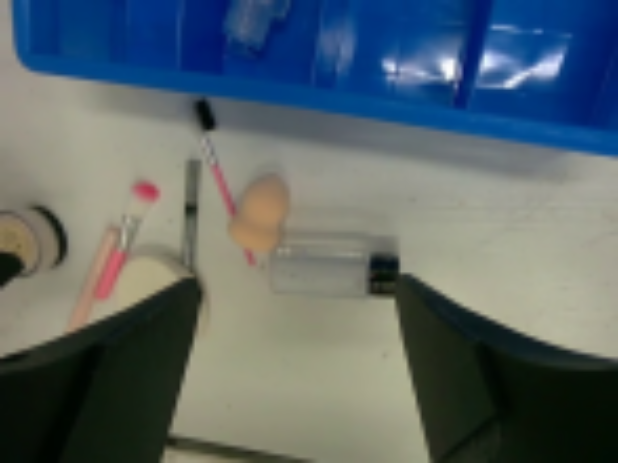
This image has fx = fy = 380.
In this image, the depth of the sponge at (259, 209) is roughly 26.2 cm.
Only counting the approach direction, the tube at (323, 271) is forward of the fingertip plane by 6.7 cm.
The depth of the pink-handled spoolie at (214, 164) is 29.2 cm.
